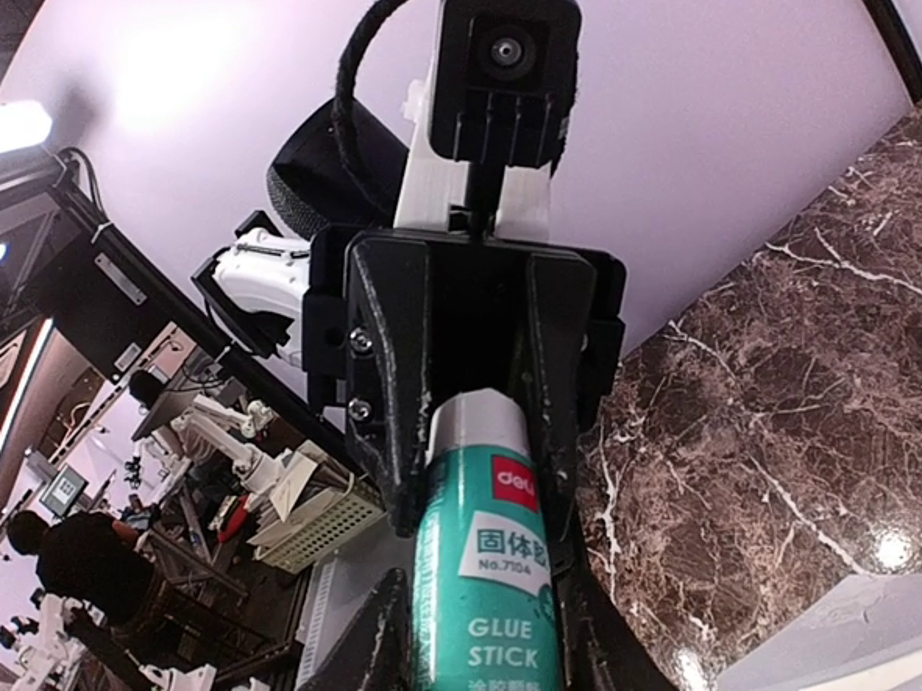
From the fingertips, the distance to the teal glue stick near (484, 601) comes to 0.026 metres.
